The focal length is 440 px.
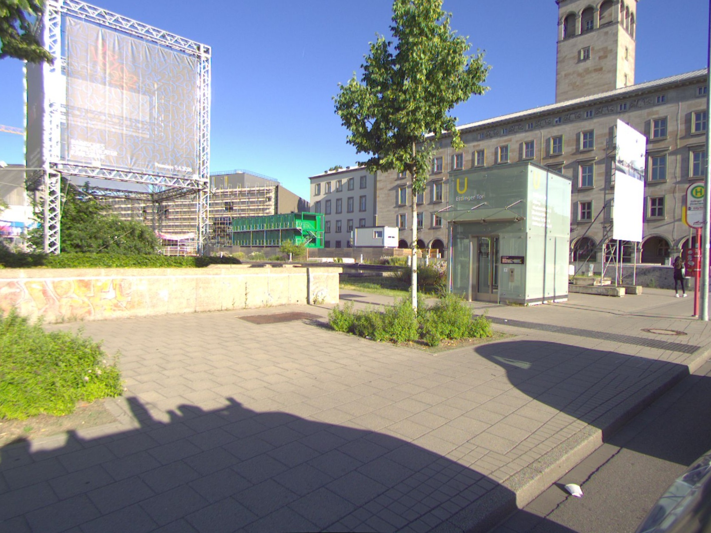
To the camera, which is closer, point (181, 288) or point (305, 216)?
point (181, 288)

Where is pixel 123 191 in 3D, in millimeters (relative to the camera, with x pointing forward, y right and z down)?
(18626, -10033, -3123)

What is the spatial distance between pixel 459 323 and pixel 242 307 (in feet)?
16.2

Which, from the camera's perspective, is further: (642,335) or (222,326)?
(642,335)

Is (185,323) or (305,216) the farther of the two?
(305,216)

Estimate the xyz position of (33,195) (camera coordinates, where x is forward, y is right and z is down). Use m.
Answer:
(16.49, -12.48, -2.65)

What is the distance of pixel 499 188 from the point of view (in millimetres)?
14127

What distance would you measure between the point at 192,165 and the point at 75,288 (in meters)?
9.05

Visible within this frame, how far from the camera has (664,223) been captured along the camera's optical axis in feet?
161

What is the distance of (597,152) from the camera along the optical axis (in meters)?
53.6

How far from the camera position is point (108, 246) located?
14339 millimetres

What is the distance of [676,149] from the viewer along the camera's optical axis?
48.1 m

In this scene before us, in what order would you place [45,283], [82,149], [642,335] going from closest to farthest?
1. [45,283]
2. [642,335]
3. [82,149]

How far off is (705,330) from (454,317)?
564 cm

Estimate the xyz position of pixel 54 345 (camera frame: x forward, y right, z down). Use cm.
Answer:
(578, -406, 103)

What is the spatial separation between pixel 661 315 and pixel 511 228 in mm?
4408

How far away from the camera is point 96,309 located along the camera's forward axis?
7989 millimetres

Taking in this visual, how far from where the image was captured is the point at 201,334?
22.8 feet

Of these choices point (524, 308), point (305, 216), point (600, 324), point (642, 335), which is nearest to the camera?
point (642, 335)

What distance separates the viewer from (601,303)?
1467 cm

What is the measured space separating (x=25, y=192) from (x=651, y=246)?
59.4 meters

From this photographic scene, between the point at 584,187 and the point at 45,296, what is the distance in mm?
58225

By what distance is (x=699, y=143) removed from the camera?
4670 cm
